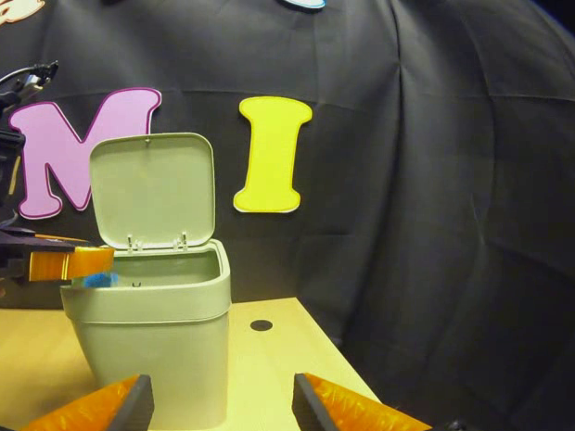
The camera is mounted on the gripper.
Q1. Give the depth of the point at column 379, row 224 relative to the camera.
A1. 29.6 inches

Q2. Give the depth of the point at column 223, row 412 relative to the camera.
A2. 12.6 inches

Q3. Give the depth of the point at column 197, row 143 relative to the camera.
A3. 16.4 inches

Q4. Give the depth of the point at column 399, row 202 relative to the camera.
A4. 27.9 inches

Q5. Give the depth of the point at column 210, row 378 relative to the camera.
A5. 11.4 inches

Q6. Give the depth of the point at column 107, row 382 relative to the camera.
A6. 9.9 inches

